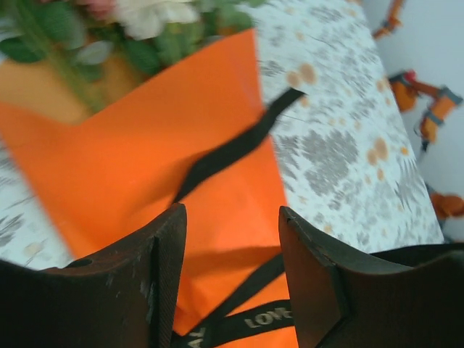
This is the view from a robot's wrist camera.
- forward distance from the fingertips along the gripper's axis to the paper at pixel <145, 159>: 4 inches
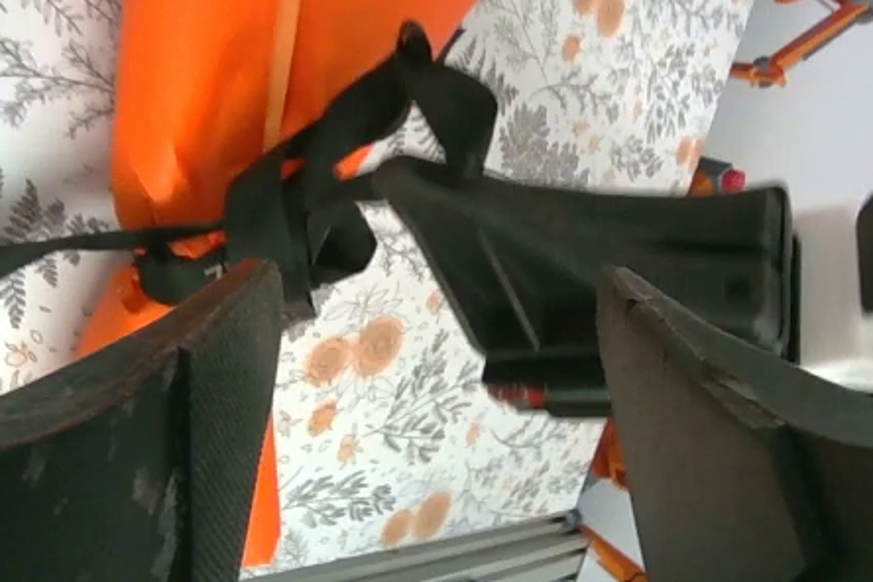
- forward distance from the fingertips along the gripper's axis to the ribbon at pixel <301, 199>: 4 inches
